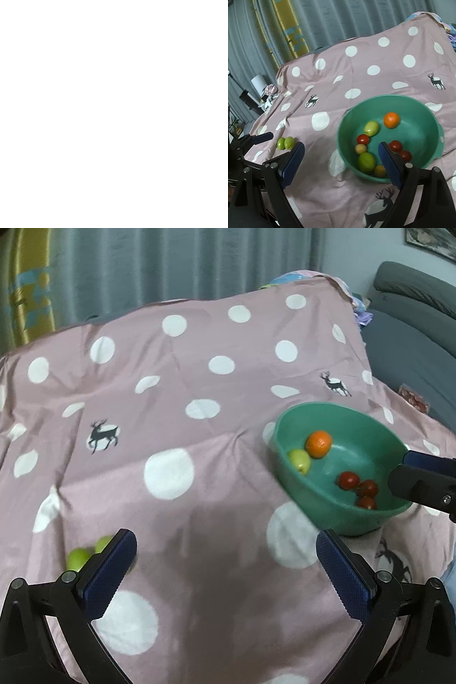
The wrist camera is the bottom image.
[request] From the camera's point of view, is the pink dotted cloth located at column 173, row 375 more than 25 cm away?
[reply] Yes.
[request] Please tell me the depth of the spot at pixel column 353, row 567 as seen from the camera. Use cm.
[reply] 6.9 cm.
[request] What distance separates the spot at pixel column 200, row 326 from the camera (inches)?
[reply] 20.9 in.
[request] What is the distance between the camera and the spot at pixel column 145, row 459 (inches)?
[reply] 10.8 in.
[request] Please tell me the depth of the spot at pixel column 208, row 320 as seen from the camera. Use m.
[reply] 0.536 m.
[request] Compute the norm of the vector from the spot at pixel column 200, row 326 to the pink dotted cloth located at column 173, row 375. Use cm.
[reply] 18.3 cm.
